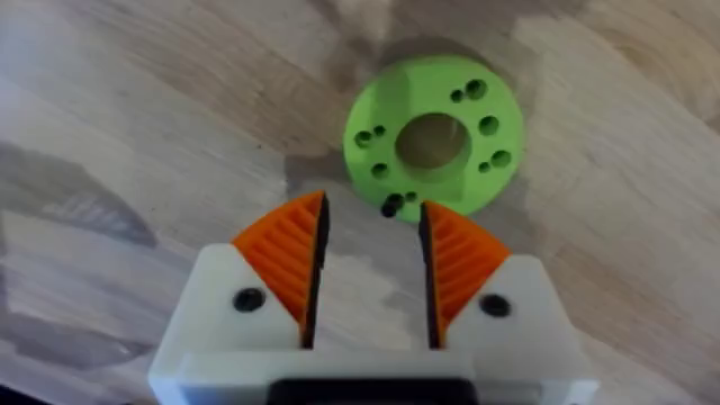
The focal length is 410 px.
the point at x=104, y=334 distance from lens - 29.5 cm
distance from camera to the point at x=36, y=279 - 27.6 cm
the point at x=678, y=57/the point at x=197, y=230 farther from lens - The point at x=197, y=230
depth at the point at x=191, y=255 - 26.3 cm
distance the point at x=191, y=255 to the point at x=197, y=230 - 2.1 cm
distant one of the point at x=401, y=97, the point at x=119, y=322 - The point at x=119, y=322
